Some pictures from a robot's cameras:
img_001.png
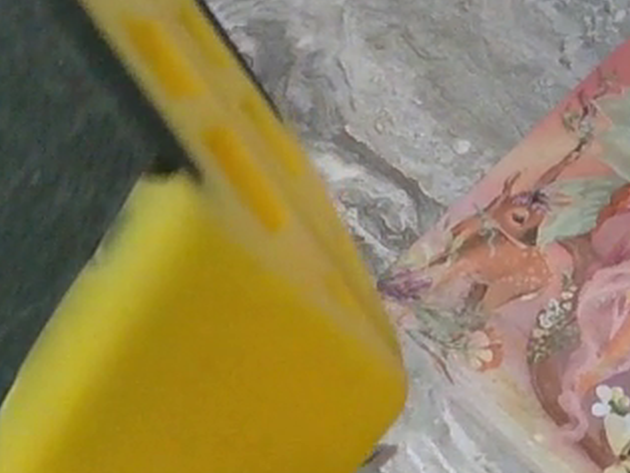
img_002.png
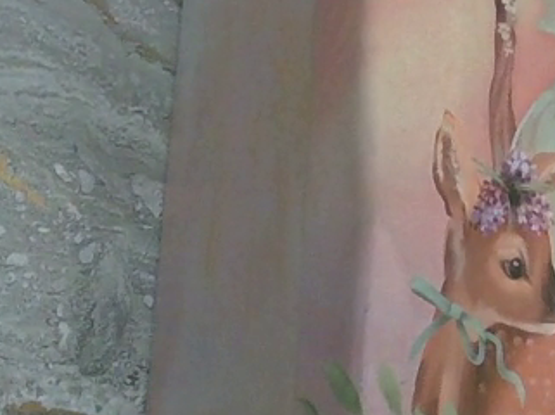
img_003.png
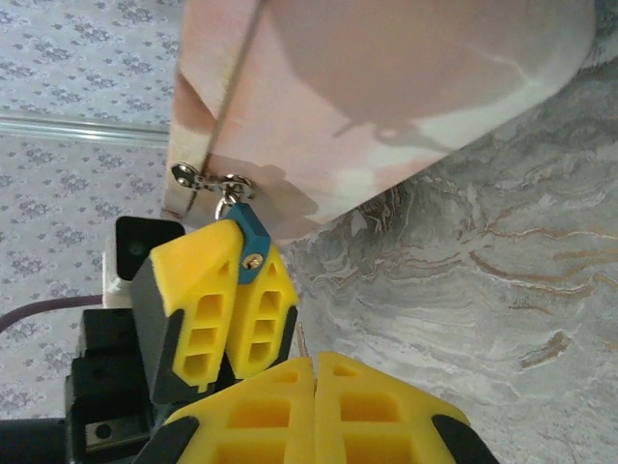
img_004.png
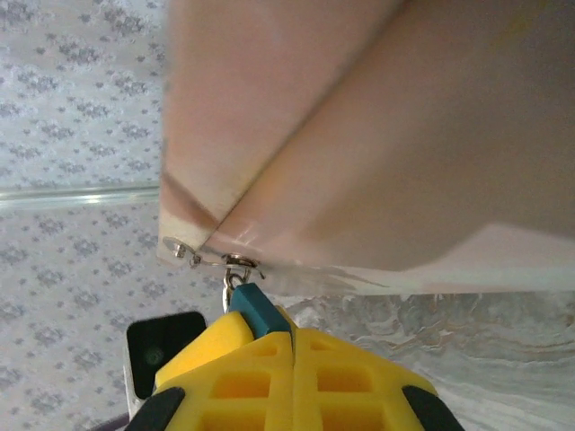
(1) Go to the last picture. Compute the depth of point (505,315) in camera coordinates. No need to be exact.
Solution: ~167 mm
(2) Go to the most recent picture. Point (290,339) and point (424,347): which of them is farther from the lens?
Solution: point (424,347)
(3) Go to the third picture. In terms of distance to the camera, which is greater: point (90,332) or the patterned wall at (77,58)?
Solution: the patterned wall at (77,58)
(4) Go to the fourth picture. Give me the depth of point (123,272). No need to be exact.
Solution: ~738 mm
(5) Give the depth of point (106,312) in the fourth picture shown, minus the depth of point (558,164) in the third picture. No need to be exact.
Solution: 560 mm
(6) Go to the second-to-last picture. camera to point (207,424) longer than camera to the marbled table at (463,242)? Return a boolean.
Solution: false
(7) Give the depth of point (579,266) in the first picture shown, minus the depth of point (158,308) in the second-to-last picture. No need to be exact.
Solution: 167 mm
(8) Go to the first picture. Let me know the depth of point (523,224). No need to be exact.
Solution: ~326 mm
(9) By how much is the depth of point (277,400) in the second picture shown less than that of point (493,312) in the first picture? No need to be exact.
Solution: 208 mm
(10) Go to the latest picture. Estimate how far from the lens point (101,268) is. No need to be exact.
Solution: ~729 mm
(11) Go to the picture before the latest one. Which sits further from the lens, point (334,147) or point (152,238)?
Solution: point (152,238)
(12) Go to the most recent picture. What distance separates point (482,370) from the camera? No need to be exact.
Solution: ~182 mm
